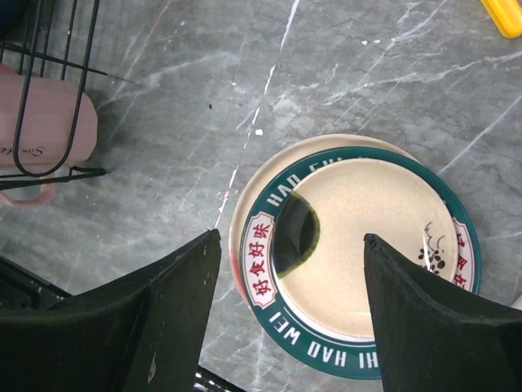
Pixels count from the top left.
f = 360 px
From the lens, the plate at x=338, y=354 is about 32 cm away.
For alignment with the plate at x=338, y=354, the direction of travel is right.
